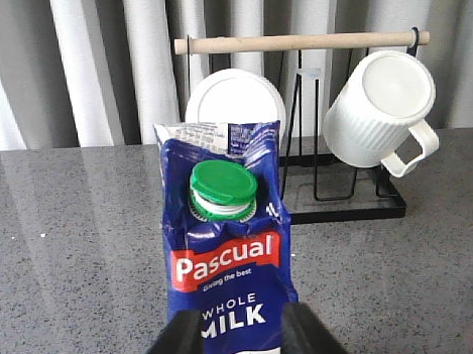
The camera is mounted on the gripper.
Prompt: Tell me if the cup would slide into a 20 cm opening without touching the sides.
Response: yes

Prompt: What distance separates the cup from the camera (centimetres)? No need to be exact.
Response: 43 cm

